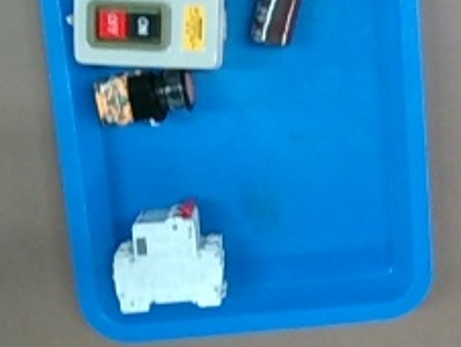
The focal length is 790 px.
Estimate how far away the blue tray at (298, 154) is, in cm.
56.4
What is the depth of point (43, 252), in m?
0.61
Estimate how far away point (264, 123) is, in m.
0.60
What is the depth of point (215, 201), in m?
0.61
